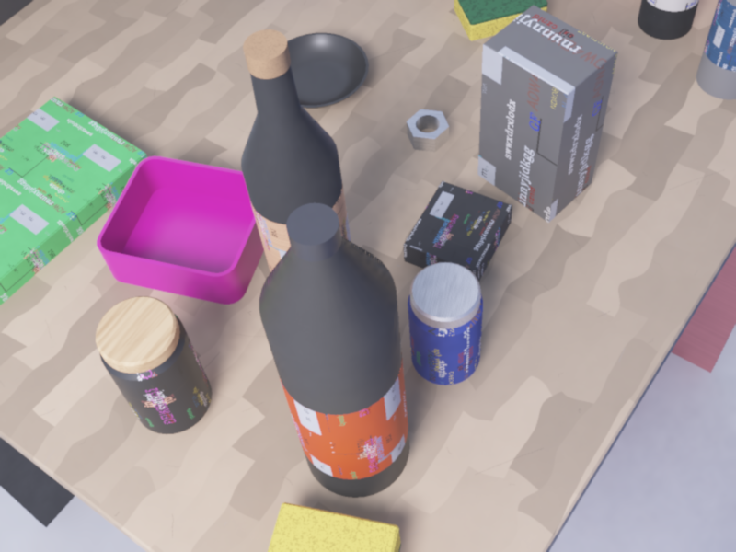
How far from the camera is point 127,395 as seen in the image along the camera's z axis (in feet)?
2.427

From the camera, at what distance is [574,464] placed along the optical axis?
75.6 centimetres

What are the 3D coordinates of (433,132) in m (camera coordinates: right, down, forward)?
(0.067, -0.147, 0.944)

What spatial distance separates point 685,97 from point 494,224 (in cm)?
28.1

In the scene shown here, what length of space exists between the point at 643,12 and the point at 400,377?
58.8 centimetres

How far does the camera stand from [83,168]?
37.01 inches

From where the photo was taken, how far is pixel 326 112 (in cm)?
99.8

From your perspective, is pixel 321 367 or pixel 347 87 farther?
pixel 347 87

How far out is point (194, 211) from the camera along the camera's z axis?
0.931m

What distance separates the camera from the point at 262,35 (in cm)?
62.7

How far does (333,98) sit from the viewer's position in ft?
3.288

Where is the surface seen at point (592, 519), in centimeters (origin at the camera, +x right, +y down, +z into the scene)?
(40.1, 43.5, 165.1)

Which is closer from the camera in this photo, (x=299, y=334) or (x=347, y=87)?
(x=299, y=334)

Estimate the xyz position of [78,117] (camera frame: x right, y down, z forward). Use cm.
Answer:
(-30.8, -16.9, 98.2)

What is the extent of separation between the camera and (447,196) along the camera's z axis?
886mm

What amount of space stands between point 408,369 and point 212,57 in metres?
0.465

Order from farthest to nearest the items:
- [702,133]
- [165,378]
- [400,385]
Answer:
[702,133] → [165,378] → [400,385]

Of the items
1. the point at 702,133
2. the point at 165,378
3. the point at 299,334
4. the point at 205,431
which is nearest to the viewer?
the point at 299,334

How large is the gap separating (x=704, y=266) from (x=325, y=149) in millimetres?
387

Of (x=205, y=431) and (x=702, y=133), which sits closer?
(x=205, y=431)

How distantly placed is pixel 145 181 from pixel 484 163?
33.9 cm

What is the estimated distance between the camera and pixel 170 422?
0.773m

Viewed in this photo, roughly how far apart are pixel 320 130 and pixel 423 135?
26.3 centimetres
